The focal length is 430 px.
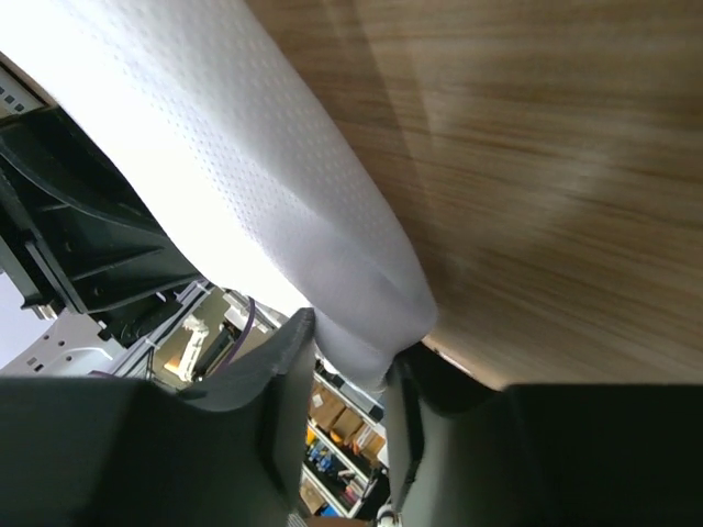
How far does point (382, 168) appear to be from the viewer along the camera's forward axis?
0.074 meters

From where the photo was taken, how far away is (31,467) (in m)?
0.031

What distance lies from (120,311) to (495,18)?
514mm

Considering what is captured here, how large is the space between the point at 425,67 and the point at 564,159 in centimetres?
1.8

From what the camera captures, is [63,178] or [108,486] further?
[63,178]

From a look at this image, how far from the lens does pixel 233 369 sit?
90 mm

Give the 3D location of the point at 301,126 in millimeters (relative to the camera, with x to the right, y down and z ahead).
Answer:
(-9, -23, 74)

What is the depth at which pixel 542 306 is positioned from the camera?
0.076 metres

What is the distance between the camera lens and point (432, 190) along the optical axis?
69mm

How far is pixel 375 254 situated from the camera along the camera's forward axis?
0.090 metres

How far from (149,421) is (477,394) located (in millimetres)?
57

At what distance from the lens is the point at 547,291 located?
7.0cm

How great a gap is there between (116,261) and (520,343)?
214 mm

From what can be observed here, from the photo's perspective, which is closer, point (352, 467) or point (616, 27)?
point (616, 27)

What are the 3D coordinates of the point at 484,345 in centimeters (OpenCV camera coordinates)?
(3.5, 2.2, 11.5)

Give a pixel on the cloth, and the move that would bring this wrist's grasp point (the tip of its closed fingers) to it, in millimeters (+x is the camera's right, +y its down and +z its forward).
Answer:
(330,264), offset (-2, -18, -53)

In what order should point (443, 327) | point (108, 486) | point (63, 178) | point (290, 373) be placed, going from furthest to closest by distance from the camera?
point (63, 178) > point (443, 327) > point (290, 373) > point (108, 486)

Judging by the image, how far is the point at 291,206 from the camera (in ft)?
0.288
